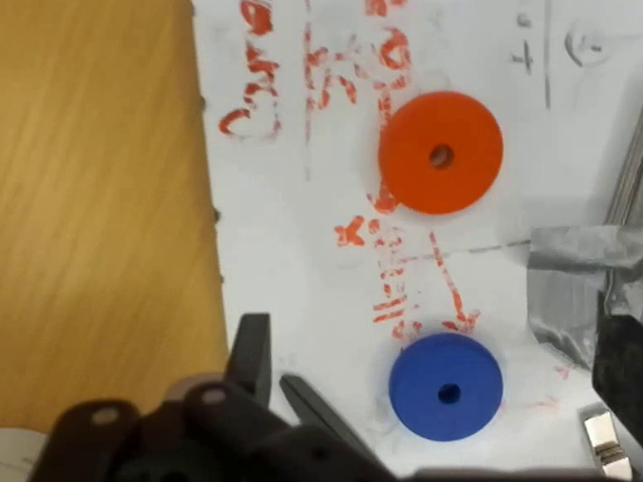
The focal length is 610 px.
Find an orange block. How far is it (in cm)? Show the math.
Location: (413, 178)
Edges: (379, 153), (503, 153)
Apparent size = 503 − 379 = 124 px
True size ≈ 3.8 cm
Distance from the camera = focal length × true size / apparent size = 610 × 3.8 / 124 = 18.7 cm
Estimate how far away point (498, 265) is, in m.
0.203
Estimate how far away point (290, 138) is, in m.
0.191
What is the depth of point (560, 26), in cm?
18.5
